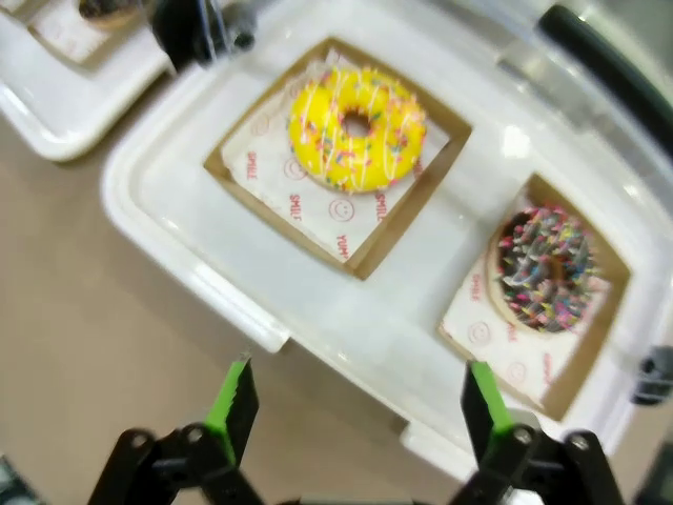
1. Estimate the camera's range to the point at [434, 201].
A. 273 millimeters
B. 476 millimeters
A
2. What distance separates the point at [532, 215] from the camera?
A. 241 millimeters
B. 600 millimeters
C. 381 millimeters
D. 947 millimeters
A
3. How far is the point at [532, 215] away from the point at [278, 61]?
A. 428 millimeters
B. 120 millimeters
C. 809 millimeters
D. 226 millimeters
D
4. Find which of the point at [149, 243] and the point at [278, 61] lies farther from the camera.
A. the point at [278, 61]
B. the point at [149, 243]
A
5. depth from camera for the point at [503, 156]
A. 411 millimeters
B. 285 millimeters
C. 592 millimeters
B
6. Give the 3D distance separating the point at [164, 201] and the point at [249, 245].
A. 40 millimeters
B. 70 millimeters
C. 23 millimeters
B
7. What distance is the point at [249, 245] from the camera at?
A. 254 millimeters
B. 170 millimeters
A
